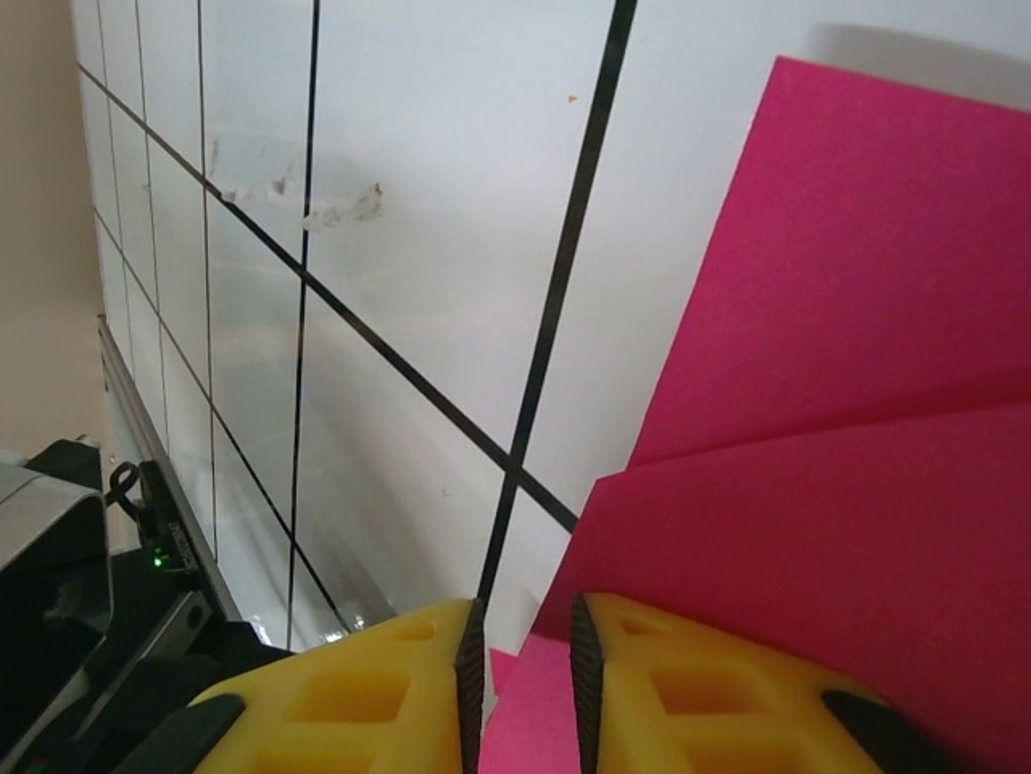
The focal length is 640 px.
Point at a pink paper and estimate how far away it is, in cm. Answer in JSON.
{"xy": [861, 294], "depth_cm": 6.3}
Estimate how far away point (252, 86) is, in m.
0.19
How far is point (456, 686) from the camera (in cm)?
7.0
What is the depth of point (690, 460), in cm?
8.1
